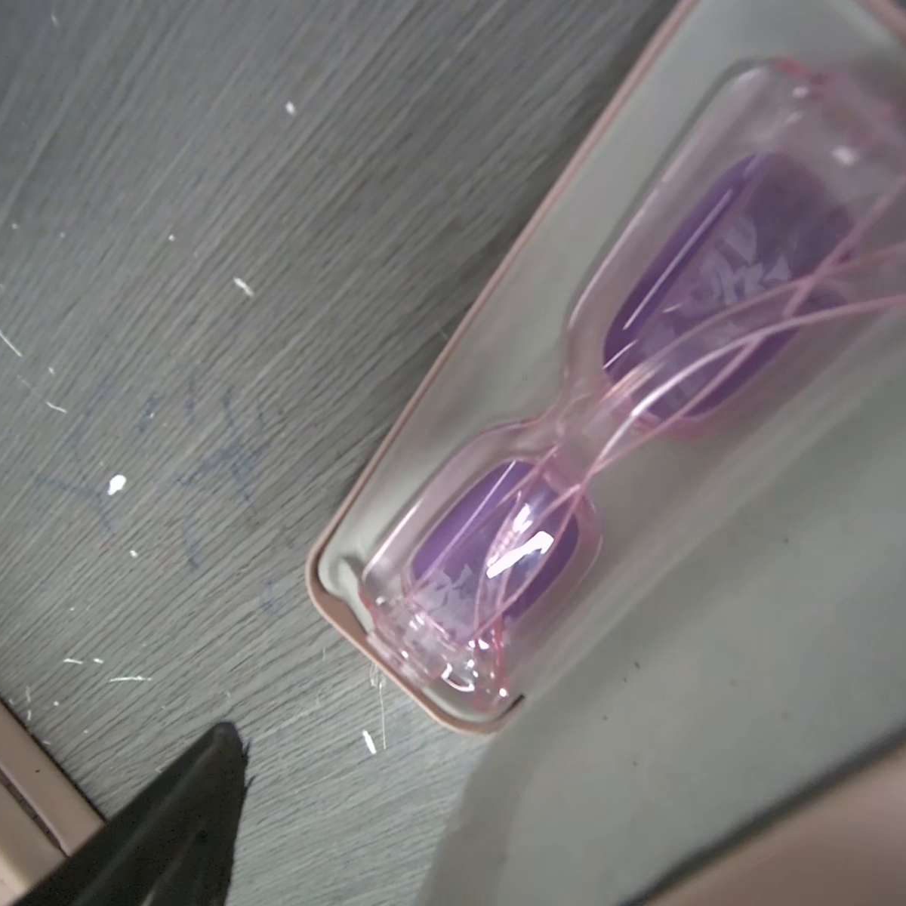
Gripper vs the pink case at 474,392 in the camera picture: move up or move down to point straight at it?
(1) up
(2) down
(1)
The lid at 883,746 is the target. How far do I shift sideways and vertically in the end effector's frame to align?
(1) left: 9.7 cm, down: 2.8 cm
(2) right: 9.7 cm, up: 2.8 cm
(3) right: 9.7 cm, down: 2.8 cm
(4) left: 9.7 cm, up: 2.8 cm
(3)
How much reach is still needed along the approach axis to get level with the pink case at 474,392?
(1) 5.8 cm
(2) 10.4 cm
(1)
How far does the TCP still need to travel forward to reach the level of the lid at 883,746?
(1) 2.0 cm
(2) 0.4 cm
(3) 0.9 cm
(1)
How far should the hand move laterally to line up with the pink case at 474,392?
Left: 0.4 cm
